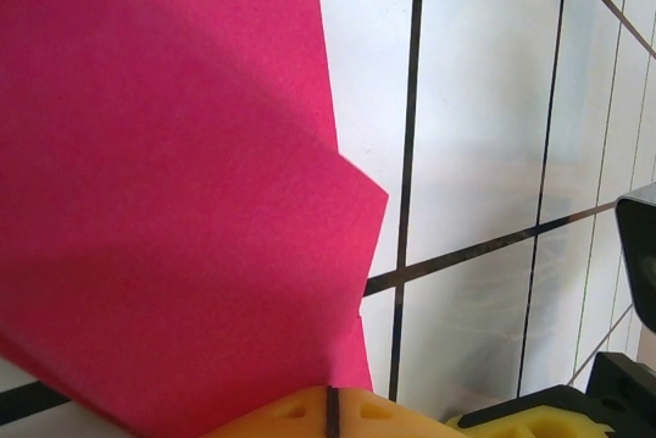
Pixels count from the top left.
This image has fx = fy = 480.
Q: Tell me how far the end effector's fingertips are from the pink paper @ (x=159, y=233). In centimeters, please.
A: 5.2 centimetres
